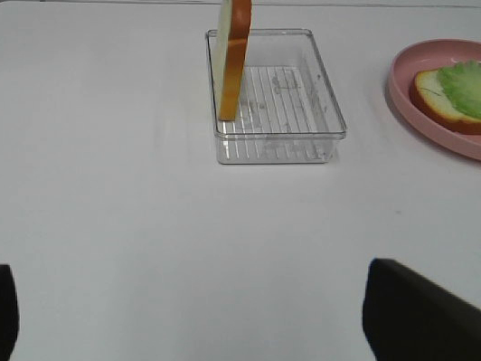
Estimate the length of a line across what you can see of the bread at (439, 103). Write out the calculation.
True size ≈ 9.0 cm
Endpoints: (416, 75), (465, 133)
Size in pixels = sqrt((465 - 416)^2 + (133 - 75)^2) = 76 px
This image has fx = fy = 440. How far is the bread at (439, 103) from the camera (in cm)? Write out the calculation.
Distance = focal length * true size / size in pixels = 440 * 9.0 / 76 = 52.1 cm
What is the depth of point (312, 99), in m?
0.535
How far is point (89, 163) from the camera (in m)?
0.478
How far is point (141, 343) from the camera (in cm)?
35.3
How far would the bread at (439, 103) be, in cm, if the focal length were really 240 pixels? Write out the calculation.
Distance = focal length * true size / size in pixels = 240 * 9.0 / 76 = 28.4 cm
